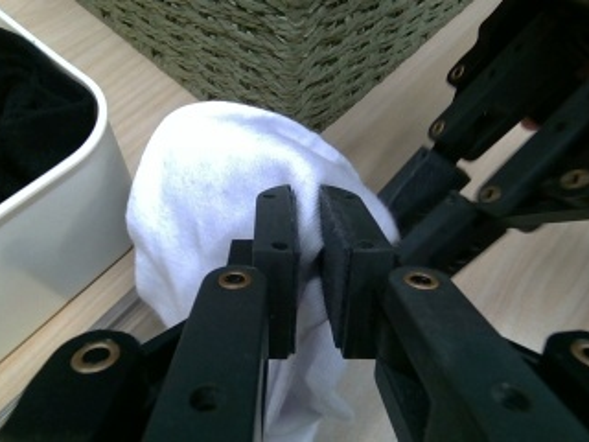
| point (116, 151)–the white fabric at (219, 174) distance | 6 cm |
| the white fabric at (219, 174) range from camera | 11 cm |
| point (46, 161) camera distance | 13 cm |
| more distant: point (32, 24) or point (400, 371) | Point (32, 24) |
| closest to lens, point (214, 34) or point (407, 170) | Point (407, 170) |
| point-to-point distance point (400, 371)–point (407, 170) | 9 cm |
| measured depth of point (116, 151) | 14 cm |
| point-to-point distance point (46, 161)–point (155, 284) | 6 cm |
